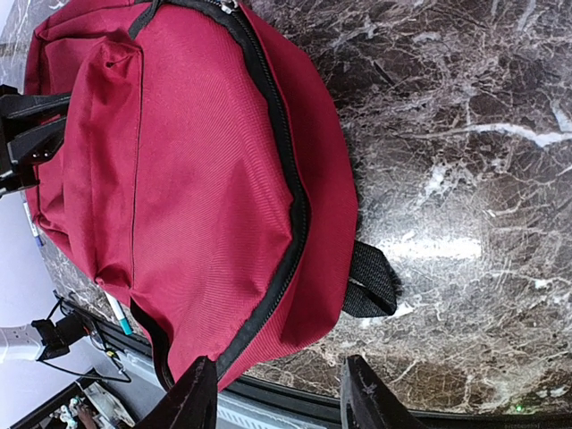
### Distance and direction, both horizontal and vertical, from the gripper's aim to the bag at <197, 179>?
4.7cm to the left, 3.1cm up

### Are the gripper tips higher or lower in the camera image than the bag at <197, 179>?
lower

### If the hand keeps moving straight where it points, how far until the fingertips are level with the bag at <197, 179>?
10.4cm

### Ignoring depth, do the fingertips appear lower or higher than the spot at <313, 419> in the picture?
higher

